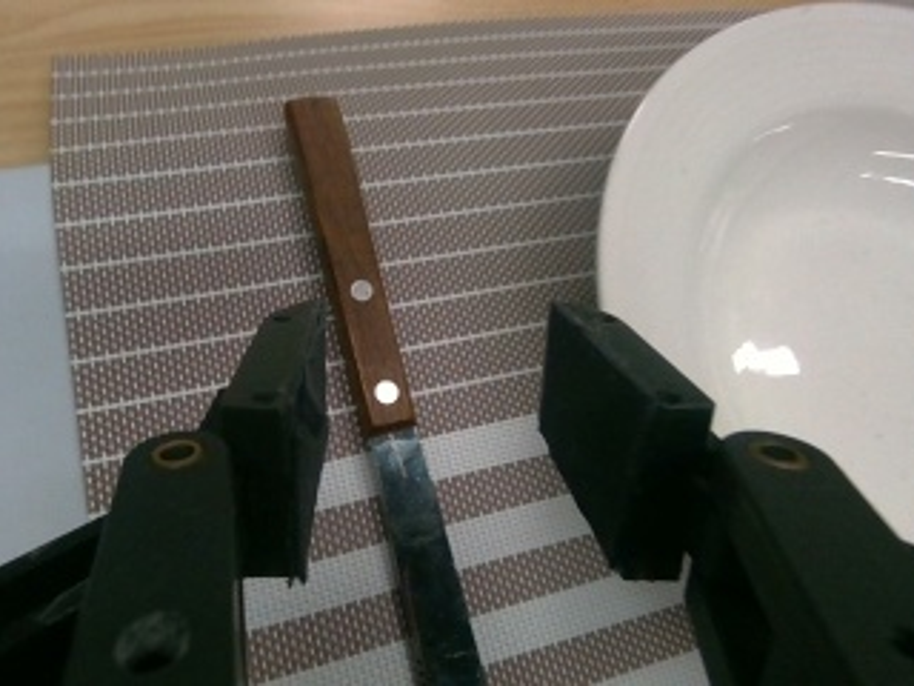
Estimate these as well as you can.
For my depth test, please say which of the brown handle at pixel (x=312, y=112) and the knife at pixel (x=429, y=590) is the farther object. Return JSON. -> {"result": "brown handle"}
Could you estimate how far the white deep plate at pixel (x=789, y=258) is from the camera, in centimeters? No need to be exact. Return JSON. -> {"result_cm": 19}
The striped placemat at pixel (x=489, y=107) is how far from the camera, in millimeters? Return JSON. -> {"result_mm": 206}
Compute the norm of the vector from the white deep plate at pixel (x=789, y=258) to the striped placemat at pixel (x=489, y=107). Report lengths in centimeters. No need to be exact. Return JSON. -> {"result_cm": 11}
